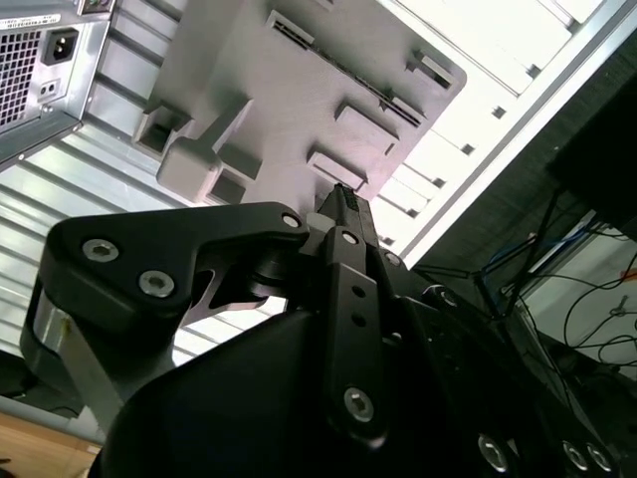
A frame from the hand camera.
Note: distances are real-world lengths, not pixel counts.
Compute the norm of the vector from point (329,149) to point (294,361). About 0.298 meters.
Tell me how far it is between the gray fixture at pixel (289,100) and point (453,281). Around 1.176 meters.
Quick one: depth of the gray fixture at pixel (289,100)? About 0.332 meters.
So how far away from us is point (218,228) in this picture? Depth: 0.098 meters.
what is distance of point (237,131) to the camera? Estimated at 0.348 meters.
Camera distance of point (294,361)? It's about 0.075 meters away.
